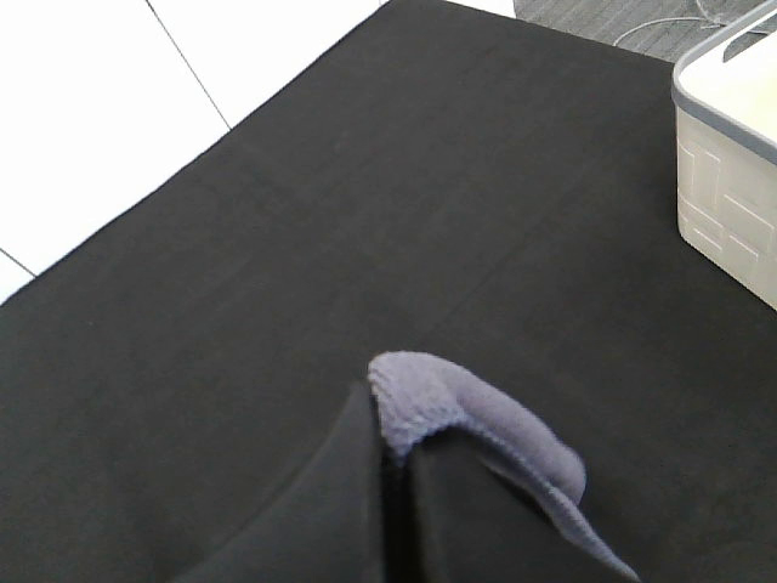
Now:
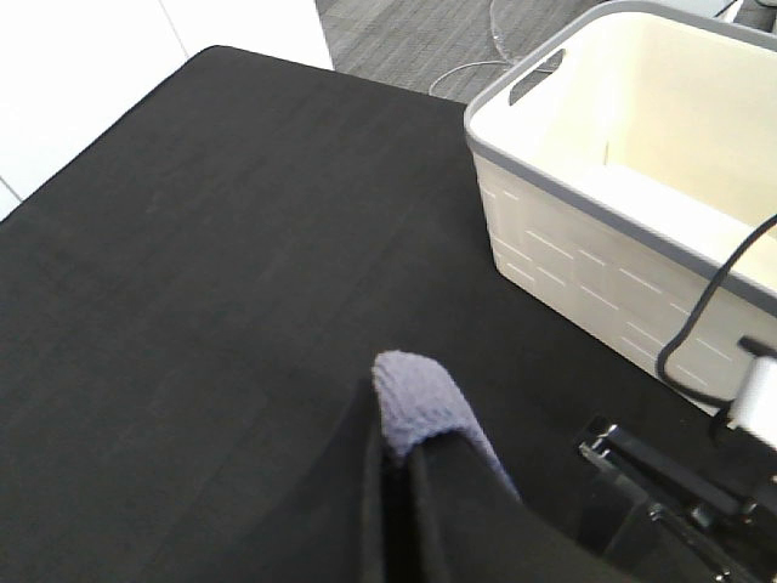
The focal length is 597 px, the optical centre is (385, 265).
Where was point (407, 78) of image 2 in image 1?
[590, 31]
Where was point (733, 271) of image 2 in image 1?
out of view
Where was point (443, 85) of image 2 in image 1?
[630, 41]
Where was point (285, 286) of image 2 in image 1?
[457, 227]
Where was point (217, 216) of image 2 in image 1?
[398, 156]
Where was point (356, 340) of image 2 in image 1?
[521, 286]
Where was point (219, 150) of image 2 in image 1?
[404, 93]
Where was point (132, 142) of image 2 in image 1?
[326, 82]
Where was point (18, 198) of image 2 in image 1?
[227, 125]
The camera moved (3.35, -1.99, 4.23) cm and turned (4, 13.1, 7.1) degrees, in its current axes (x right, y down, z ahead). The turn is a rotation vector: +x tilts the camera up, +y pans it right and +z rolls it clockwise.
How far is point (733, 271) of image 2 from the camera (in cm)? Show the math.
Match in image 1: out of view, so can't triangulate
Estimated depth: about 40.0 cm
